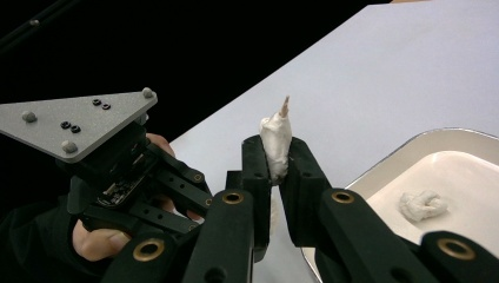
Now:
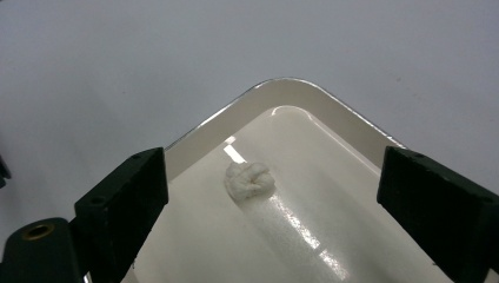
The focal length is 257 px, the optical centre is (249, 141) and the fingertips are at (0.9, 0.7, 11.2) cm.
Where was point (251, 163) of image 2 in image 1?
[423, 191]
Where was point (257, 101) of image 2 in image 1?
[418, 149]
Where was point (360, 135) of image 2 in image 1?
out of view
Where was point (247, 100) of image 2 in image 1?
[410, 148]
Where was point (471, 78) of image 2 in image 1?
out of view
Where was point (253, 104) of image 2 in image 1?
[415, 150]
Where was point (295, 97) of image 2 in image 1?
[455, 142]
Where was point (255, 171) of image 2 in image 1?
[428, 196]
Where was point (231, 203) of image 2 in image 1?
[409, 224]
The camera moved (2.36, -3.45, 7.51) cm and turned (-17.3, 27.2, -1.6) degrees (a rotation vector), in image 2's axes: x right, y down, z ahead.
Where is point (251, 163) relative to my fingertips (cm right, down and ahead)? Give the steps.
Match in image 1: (423, 191)
Lens distortion: small
Without the rotation = (423, 191) rotated by (17.3, -27.2, 1.6) degrees = (278, 112)
Disparity in y = 112 - 163 = -51 px
Pixels from centre = 112 - 141 = -29 px
Depth = (focal length * move down - pixels from centre * move ahead) / disparity = (257 * (-3.45) - (-29) * 7.51) / (-51) = (-886.65 - (-217.79)) / (-51) = -668.86 / (-51) = 13.1 cm
Right of the camera = (x - centre x) * depth / focal length = (251 - 249) * 13.1 / 257 = 0.1 cm
Down from the camera = (y - centre y) * depth / focal length = (163 - 141) * 13.1 / 257 = 1.1 cm
From the fingertips = (right, down, depth) - fingertips = (0.1, 1.1, 13.1) - (0.9, 0.7, 11.2) = (-0.8, 0.4, 1.9) cm
Is that point where the fingertips would close? no
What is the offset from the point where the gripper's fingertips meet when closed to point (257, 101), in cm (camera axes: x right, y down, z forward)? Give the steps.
Match in image 1: (418, 149)
Lens distortion: small
Without the rotation = (418, 149) rotated by (17.3, -27.2, 1.6) degrees = (279, 76)
Disparity in y = 76 - 101 = -25 px
Pixels from centre = 76 - 141 = -65 px
Depth = (focal length * move down - pixels from centre * move ahead) / disparity = (257 * (-3.45) - (-65) * 7.51) / (-25) = (-886.65 - (-488.15)) / (-25) = -398.5 / (-25) = 15.9 cm
Right of the camera = (x - centre x) * depth / focal length = (257 - 249) * 15.9 / 257 = 0.5 cm
Down from the camera = (y - centre y) * depth / focal length = (101 - 141) * 15.9 / 257 = -2.5 cm
From the fingertips = (right, down, depth) - fingertips = (0.5, -2.5, 15.9) - (0.9, 0.7, 11.2) = (-0.4, -3.2, 4.7) cm
Is that point where the fingertips would close? no
